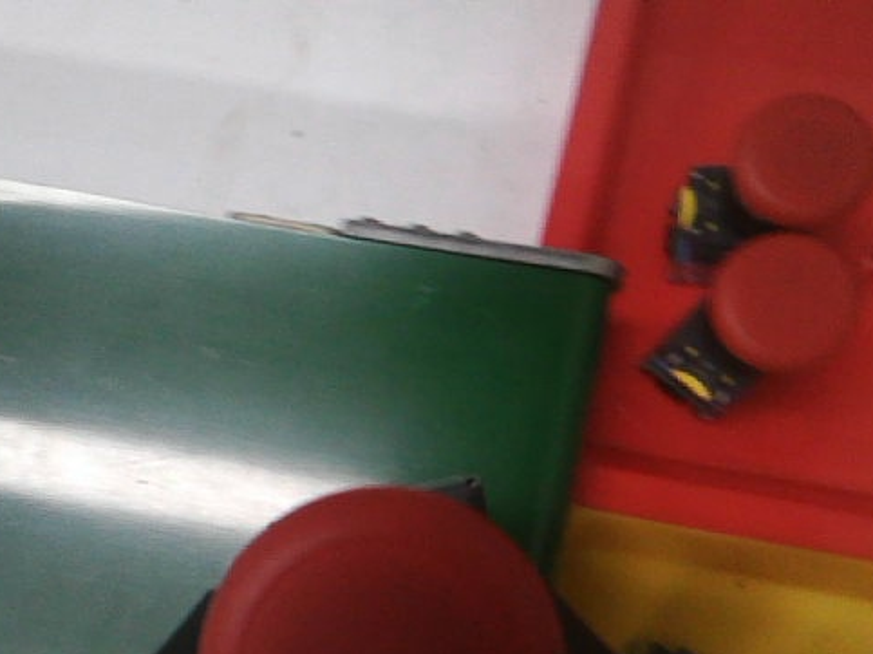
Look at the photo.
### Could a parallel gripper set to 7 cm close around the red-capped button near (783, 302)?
yes

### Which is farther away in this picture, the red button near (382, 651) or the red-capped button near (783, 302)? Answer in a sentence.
Between the red button near (382, 651) and the red-capped button near (783, 302), the greater distance from the camera belongs to the red-capped button.

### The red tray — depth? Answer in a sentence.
The red tray has a depth from the camera of 29.9 cm.

